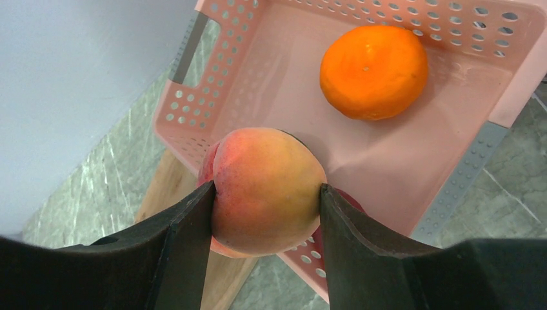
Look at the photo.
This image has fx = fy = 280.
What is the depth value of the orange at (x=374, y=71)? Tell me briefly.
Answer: The orange at (x=374, y=71) sits 212 mm from the camera.
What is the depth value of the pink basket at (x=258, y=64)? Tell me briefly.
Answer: The pink basket at (x=258, y=64) sits 349 mm from the camera.
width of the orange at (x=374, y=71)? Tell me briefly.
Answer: To grasp the orange at (x=374, y=71), the gripper must open about 83 mm.
